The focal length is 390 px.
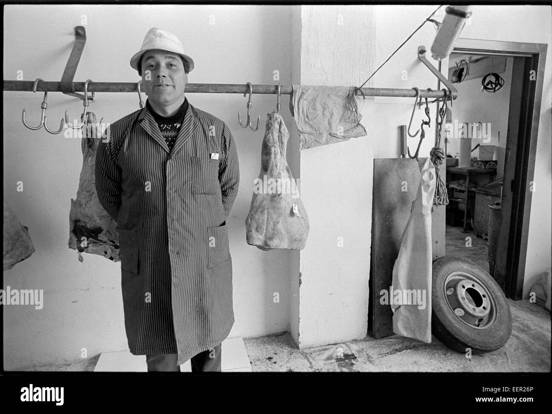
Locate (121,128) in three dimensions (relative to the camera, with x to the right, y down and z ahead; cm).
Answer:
(-59, -30, 150)

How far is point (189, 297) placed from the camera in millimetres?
1444

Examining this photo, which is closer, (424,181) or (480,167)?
(424,181)

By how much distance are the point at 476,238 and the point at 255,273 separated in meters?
2.89

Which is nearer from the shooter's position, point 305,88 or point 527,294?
point 305,88

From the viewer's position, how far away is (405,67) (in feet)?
7.21

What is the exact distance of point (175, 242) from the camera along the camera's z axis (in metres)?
1.42

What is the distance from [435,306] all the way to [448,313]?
7 cm

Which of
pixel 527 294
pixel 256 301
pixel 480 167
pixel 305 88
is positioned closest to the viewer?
pixel 305 88

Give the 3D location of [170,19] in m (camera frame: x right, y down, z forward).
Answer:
(-0.51, -0.91, 1.90)

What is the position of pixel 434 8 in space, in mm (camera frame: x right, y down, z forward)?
(887, -1114, 2193)

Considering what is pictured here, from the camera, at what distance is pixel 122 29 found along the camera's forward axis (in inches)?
73.2

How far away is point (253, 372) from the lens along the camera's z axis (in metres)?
1.54

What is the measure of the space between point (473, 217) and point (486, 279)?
2.38m

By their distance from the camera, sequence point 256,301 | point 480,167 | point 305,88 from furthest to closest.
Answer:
point 480,167
point 256,301
point 305,88

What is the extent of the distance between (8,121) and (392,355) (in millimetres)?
2215

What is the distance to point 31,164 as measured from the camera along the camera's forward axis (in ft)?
6.23

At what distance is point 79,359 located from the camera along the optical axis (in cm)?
205

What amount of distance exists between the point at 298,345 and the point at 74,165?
1.48 metres

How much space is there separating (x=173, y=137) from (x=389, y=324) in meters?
1.57

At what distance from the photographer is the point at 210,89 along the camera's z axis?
5.57 feet

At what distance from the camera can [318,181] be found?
6.64 ft
